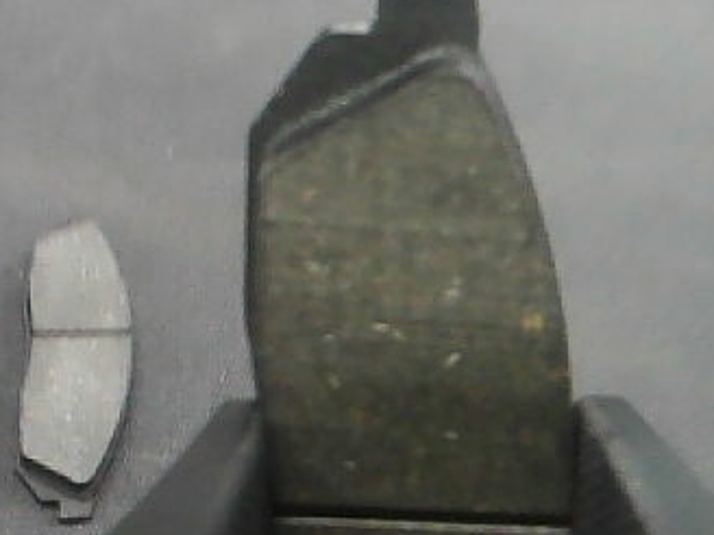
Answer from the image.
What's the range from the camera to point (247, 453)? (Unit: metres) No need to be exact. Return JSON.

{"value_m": 0.11}

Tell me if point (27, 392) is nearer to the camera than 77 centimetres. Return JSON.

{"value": true}

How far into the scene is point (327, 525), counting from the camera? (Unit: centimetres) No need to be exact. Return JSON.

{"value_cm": 12}

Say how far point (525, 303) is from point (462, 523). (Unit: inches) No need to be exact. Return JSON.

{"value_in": 1}

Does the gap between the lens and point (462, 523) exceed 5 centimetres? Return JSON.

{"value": true}

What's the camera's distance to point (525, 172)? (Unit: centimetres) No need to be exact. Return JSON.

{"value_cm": 12}

